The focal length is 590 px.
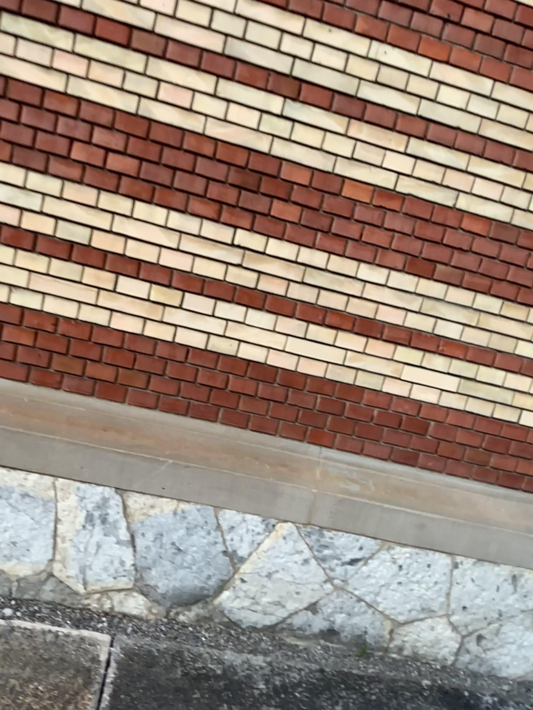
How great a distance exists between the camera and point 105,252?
7.23 feet

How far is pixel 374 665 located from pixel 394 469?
2.70 feet

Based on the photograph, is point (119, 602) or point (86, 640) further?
point (119, 602)

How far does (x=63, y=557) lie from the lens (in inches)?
91.1

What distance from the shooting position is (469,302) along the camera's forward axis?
238 centimetres

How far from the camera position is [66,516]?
228 cm

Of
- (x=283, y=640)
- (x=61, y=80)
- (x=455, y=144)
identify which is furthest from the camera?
(x=283, y=640)

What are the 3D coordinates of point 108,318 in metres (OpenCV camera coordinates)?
(-0.61, -0.11, 2.26)

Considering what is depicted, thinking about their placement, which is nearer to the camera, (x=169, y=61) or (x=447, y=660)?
(x=169, y=61)

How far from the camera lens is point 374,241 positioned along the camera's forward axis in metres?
2.31

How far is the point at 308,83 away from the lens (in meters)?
2.16

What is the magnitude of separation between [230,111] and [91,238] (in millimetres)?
698

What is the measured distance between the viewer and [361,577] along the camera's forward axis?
2.47m

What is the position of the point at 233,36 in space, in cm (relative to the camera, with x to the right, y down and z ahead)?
(-12, -112, 210)

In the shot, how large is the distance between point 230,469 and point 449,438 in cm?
95

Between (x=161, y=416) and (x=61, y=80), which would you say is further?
(x=161, y=416)

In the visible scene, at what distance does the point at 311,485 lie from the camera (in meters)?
2.39

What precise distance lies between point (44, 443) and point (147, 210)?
97 cm

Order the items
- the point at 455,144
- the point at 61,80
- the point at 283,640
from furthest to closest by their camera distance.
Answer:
the point at 283,640 → the point at 455,144 → the point at 61,80

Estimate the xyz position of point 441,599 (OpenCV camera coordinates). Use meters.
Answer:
(0.76, 1.09, 2.54)

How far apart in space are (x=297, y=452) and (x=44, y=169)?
1.46 m

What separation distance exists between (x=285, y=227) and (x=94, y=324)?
83 cm

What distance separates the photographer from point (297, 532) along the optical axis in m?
2.40
